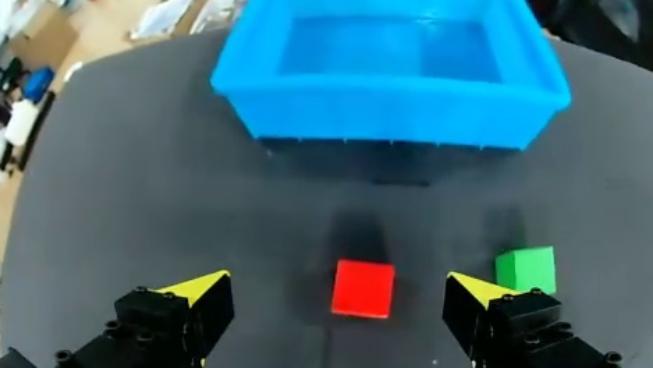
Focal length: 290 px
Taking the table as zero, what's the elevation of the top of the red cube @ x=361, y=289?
approx. 2.9cm
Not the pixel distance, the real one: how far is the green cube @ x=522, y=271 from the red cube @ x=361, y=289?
approx. 9.6cm
